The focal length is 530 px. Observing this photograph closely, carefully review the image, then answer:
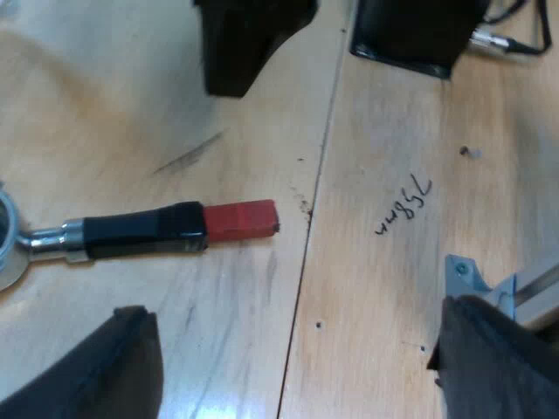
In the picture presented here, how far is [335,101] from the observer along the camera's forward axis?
1.421ft

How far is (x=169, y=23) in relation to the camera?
44.3cm

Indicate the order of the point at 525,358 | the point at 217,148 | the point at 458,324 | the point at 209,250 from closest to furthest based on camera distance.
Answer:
the point at 525,358
the point at 458,324
the point at 209,250
the point at 217,148

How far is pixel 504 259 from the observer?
1.265ft

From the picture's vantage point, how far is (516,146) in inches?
17.54

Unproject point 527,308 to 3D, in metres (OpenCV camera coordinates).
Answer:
(0.116, 0.041, 0.257)

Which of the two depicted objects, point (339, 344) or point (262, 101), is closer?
point (339, 344)

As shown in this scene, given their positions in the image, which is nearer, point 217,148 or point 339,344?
point 339,344

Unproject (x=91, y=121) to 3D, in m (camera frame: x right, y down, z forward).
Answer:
(-0.139, -0.072, 0.380)

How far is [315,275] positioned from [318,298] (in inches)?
0.65

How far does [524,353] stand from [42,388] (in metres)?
0.078

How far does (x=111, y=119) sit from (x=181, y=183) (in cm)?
7.3

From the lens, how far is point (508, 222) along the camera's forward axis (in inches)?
15.89

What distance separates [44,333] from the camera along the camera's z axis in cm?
30.3

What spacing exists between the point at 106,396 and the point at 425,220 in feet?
1.080

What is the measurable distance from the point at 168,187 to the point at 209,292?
0.083 meters

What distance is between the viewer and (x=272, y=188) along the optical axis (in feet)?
1.247

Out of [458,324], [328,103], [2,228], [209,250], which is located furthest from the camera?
[328,103]

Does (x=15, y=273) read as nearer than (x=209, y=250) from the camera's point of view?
Yes

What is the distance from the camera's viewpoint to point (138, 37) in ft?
1.404

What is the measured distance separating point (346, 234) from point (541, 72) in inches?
10.93

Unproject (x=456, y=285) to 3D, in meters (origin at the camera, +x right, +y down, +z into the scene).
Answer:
(0.117, 0.043, 0.367)

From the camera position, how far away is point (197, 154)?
383 millimetres
